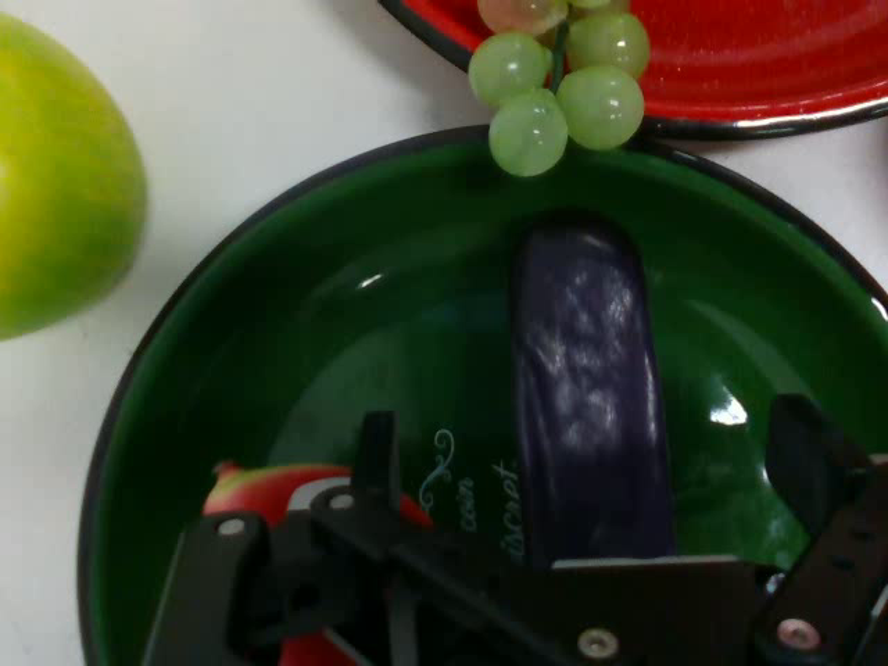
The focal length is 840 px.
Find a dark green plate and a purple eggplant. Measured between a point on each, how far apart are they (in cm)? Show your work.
Dark green plate: at (278, 319), depth ≈ 23.1 cm
Purple eggplant: at (588, 361), depth ≈ 20.3 cm
Offset across the image ≈ 8.1 cm
Depth offset = 23.1 - 20.3 = 2.8 cm
Distance = √(offset across the image² + depth offset²) = √(8.1² + 2.8²) = 8.6 cm
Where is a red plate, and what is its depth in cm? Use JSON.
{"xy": [777, 56], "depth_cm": 23.1}
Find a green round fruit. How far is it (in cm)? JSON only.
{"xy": [57, 182], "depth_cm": 18.6}
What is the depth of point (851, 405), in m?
0.22
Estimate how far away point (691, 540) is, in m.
0.23
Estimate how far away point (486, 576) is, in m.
0.11
